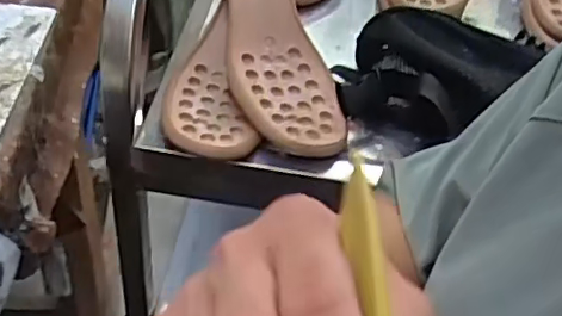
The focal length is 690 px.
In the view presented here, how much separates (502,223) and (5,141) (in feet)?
1.418

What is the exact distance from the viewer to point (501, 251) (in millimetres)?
318

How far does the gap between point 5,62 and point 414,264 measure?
1.500 ft

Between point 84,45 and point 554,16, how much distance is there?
0.538m

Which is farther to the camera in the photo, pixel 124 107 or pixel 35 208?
pixel 35 208

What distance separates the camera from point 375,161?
577 mm

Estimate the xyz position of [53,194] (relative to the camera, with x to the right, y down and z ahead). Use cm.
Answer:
(-22.3, 3.6, 66.9)

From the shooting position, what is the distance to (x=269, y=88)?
1.903ft

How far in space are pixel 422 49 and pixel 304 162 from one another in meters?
0.144

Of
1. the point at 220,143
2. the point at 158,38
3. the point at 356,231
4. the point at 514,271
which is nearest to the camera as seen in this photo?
the point at 356,231

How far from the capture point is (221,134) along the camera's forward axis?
55.5cm

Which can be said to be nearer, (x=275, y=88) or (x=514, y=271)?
(x=514, y=271)

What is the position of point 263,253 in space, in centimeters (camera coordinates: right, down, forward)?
(-0.5, 2.7, 19.9)

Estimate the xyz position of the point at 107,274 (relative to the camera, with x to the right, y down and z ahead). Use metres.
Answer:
(-0.282, 0.190, 1.120)

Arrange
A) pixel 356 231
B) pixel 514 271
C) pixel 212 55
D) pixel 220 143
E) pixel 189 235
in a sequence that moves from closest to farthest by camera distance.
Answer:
pixel 356 231
pixel 514 271
pixel 220 143
pixel 212 55
pixel 189 235

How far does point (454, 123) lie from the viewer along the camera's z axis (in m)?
0.570

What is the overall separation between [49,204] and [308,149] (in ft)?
0.906

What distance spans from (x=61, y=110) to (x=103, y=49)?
0.701 feet

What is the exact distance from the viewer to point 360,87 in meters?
0.585

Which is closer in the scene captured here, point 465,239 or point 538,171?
point 538,171

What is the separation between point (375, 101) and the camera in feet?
1.975

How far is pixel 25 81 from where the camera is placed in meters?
0.647

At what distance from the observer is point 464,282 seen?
1.099 ft
